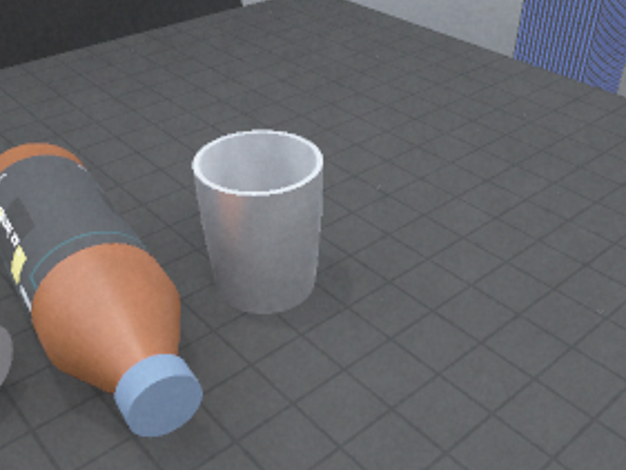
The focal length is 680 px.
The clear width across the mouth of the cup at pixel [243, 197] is 0.055 m.
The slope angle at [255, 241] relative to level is 88°.
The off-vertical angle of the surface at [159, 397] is 0°.
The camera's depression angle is 36°.
